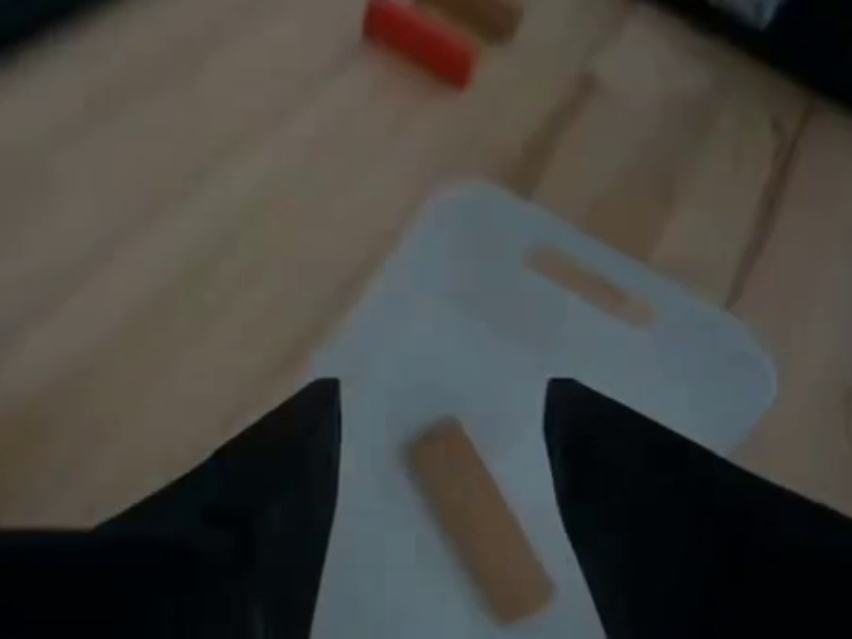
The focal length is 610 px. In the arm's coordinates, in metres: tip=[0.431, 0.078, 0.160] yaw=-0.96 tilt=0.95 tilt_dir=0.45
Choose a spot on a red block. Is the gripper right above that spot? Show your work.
Red block: pixel (399, 27)
Spot straight below the gripper: (336, 570)
Offset right in the picture ≈ 0.020 m
Offset up in the picture ≈ 0.306 m
Picture right, in the arm's axes = (cos(yaw), sin(yaw)) = (cos(-0.96), sin(-0.96)) = (0.574, -0.819)
Picture up, in the arm's axes = (-sin(yaw), cos(yaw)) = (0.819, 0.574)
Move = offset right × picture right + offset up × picture up = 0.020 × (0.574, -0.819) + 0.306 × (0.819, 0.574) = (0.262, 0.159) m
New position = tip + move = (0.431, 0.078) + (0.262, 0.159) = (0.693, 0.237) m
Length of the move = √(0.262² + 0.159²) = 0.306 m
Lined up (within 0.02 m)? 0.306 ≥ 0.02, so no
